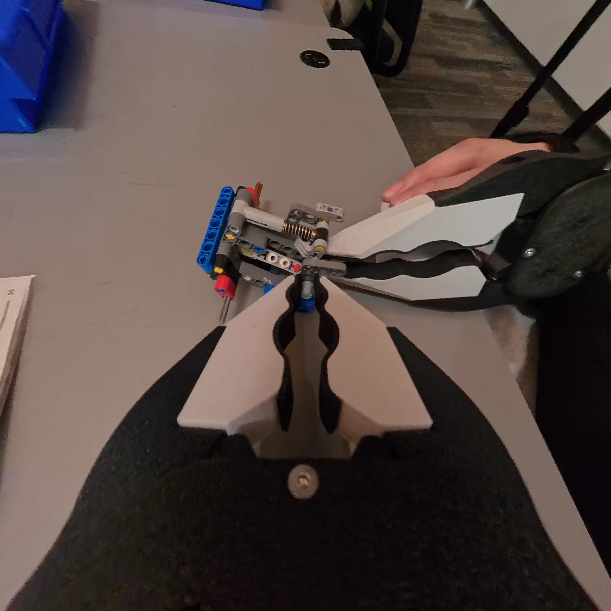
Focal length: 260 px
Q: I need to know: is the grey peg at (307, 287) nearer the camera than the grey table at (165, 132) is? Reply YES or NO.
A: YES
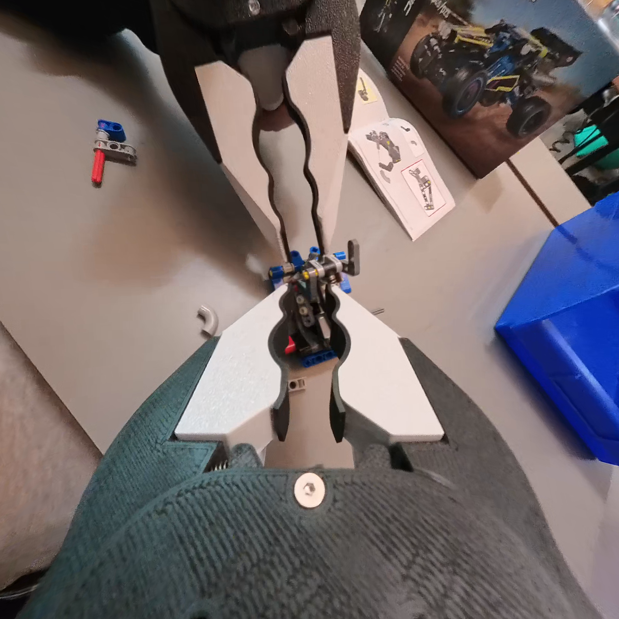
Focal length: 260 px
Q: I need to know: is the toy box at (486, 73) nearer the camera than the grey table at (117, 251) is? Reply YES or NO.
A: NO
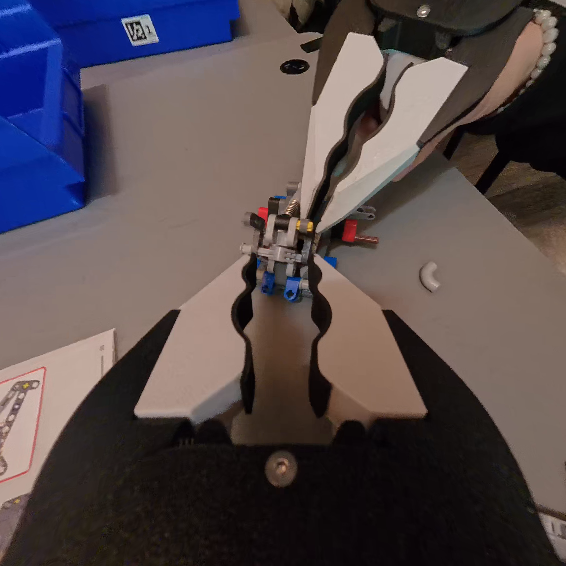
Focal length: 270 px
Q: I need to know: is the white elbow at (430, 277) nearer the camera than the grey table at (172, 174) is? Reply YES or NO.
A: YES
